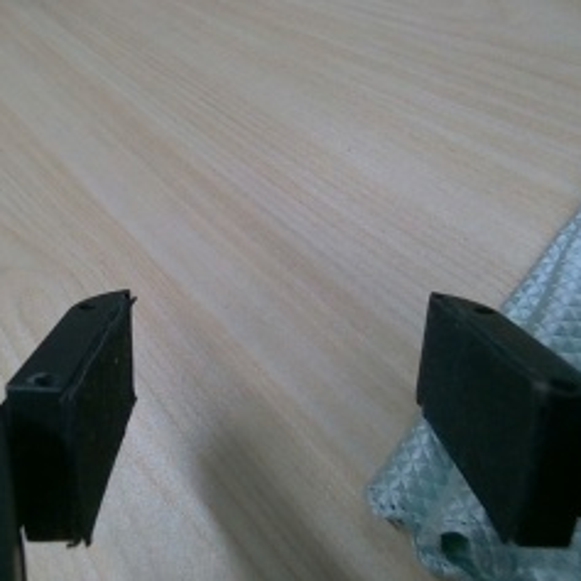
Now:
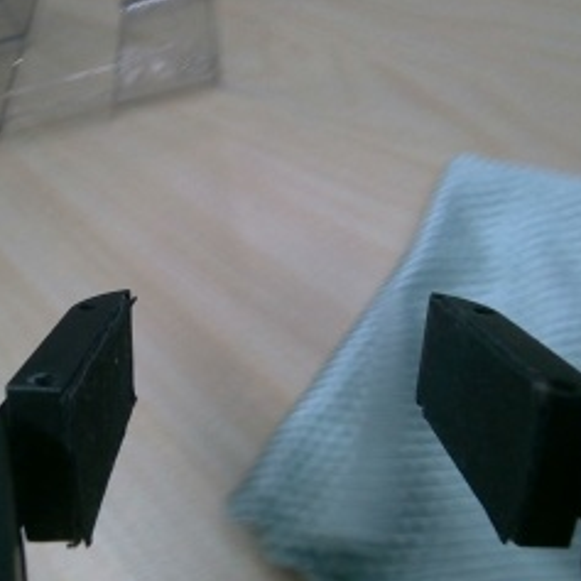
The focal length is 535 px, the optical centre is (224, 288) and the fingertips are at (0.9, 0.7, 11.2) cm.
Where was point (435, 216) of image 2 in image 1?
out of view
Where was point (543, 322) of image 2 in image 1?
out of view
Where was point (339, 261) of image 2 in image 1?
[498, 206]
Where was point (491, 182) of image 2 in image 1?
out of view
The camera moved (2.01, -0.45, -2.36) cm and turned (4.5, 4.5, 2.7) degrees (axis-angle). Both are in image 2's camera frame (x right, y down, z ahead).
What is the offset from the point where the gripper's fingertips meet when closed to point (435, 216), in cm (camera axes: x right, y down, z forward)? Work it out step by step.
Match in image 1: out of view, so can't triangulate
Depth ≈ 14.7 cm
Right of the camera = (x - centre x) · depth / focal length = (435 - 224) · 14.7 / 535 = 5.8 cm
Down from the camera = (y - centre y) · depth / focal length = (216 - 288) · 14.7 / 535 = -2.0 cm
From the fingertips = (right, down, depth) - fingertips = (5.8, -2.0, 14.7) - (0.9, 0.7, 11.2) = (4.9, -2.7, 3.5) cm
If I closed now, would that point be between the fingertips? no
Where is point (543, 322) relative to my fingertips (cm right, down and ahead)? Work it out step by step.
Match in image 1: out of view, so can't triangulate
Depth ≈ 12.6 cm
Right of the camera = (x - centre x) · depth / focal length = (543 - 224) · 12.6 / 535 = 7.5 cm
Down from the camera = (y - centre y) · depth / focal length = (322 - 288) · 12.6 / 535 = 0.8 cm
From the fingertips = (right, down, depth) - fingertips = (7.5, 0.8, 12.6) - (0.9, 0.7, 11.2) = (6.6, 0.1, 1.4) cm
If I closed now, would that point be between the fingertips? no
